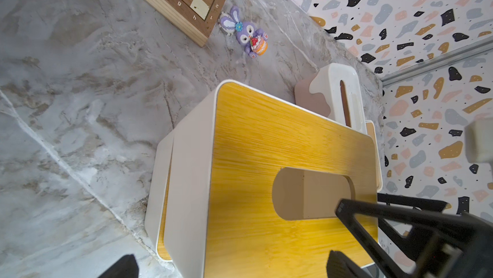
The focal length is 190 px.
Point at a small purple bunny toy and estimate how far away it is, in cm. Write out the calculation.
Location: (251, 37)
Edges: (225, 13), (264, 51)
Apparent span = √((264 − 225)² + (51 − 13)²) = 54 px
Real span ≈ 9.3 cm
Depth = focal length × real span / apparent span = 190 × 9.3 / 54 = 32.7 cm
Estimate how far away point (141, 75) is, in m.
0.268
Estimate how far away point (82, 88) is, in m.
0.231
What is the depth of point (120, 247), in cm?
23.8
